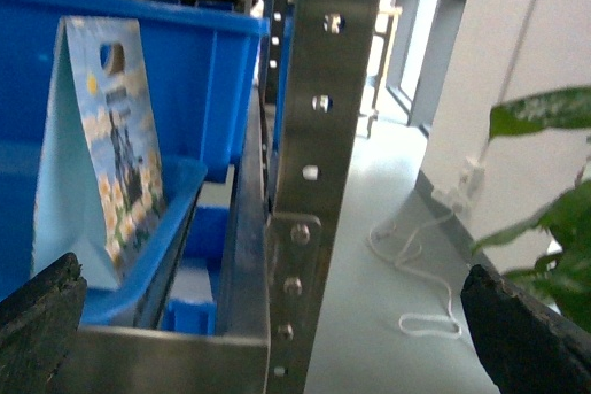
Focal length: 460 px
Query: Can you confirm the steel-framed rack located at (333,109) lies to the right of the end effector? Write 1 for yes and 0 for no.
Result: 1
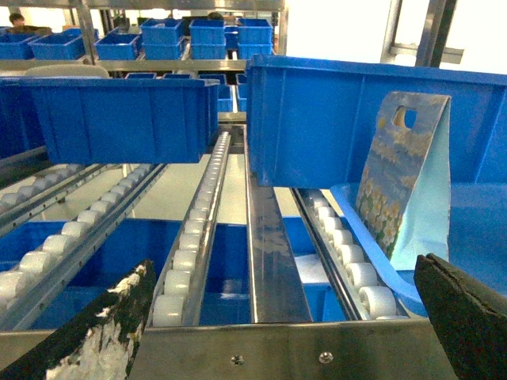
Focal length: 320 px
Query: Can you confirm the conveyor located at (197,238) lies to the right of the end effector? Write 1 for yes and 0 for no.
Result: 0
